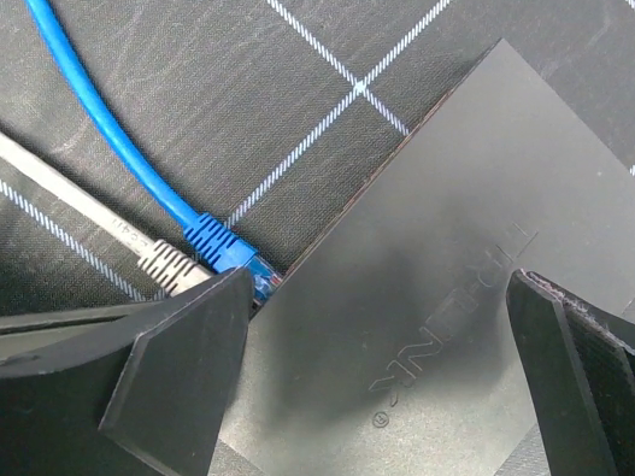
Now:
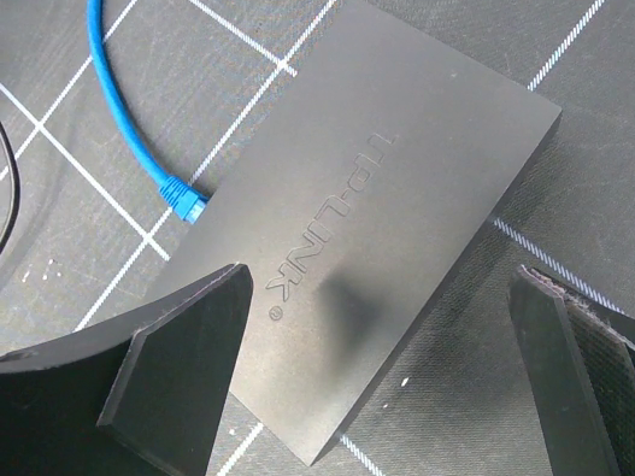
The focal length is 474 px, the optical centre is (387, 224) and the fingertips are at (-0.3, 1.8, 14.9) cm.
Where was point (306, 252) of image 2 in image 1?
[421, 351]
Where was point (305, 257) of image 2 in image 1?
[420, 357]
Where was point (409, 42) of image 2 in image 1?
[559, 121]
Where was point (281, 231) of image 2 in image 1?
[390, 322]
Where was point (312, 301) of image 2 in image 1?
[426, 407]
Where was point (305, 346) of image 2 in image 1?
[414, 456]
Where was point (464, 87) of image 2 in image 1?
[607, 188]
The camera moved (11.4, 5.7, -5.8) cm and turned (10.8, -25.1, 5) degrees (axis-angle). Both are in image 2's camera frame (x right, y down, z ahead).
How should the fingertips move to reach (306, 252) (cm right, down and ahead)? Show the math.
In image 1: (421, 351)
Lens distortion: small
With the camera's turn undone = (421, 351) rotated by (-10.8, 25.1, -5) degrees = (685, 469)
Disparity in x = 685 - 306 = 379 px
Pixels from centre = 685 - 387 = 298 px
Depth = (focal length · move right - pixels from centre · move ahead) / disparity = (474 · 11.4 - 298 · (-5.8)) / 379 = (5403.6 - (-1728.4)) / 379 = 7132 / 379 = 18.8 cm
Right of the camera = (x - centre x) · depth / focal length = (306 - 387) · 18.8 / 474 = -3.2 cm
Down from the camera = (y - centre y) · depth / focal length = (252 - 224) · 18.8 / 474 = 1.1 cm
From the fingertips = (right, down, depth) - fingertips = (-3.2, 1.1, 18.8) - (-0.3, 1.8, 14.9) = (-2.9, -0.7, 3.9) cm
Between the fingers? no
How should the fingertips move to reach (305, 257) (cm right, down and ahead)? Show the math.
In image 1: (420, 357)
Lens distortion: small
With the camera's turn undone = (420, 357) rotated by (-10.8, 25.1, -5) degrees = (684, 477)
Disparity in x = 684 - 305 = 379 px
Pixels from centre = 684 - 387 = 297 px
Depth = (focal length · move right - pixels from centre · move ahead) / disparity = (474 · 11.4 - 297 · (-5.8)) / 379 = (5403.6 - (-1722.6)) / 379 = 7126.2 / 379 = 18.8 cm
Right of the camera = (x - centre x) · depth / focal length = (305 - 387) · 18.8 / 474 = -3.3 cm
Down from the camera = (y - centre y) · depth / focal length = (257 - 224) · 18.8 / 474 = 1.3 cm
From the fingertips = (right, down, depth) - fingertips = (-3.3, 1.3, 18.8) - (-0.3, 1.8, 14.9) = (-3.0, -0.5, 3.9) cm
Between the fingers? no
